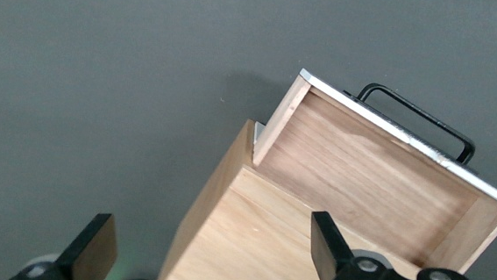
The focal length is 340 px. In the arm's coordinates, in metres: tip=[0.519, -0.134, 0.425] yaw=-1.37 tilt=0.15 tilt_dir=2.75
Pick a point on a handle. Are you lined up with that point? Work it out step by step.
Handle: pixel (467, 153)
Where the gripper would land: (250, 89)
Offset right in the image: about 0.287 m
Offset up in the image: about -0.061 m
Image right, in the arm's axes = (cos(yaw), sin(yaw)) = (cos(-1.37), sin(-1.37)) = (0.199, -0.980)
Image up, in the arm's axes = (-sin(yaw), cos(yaw)) = (0.980, 0.199)
Move = offset right * image right + offset up * image up = 0.287 * (0.199, -0.980) + (-0.061) * (0.980, 0.199) = (-0.003, -0.293) m
Target = tip + move = (0.519, -0.134) + (-0.003, -0.293) = (0.516, -0.427) m
Length of the move = sqrt((-0.003)^2 + (-0.293)^2) = 0.293 m
Lined up (within 0.02 m)? 0.293 >= 0.02, so no
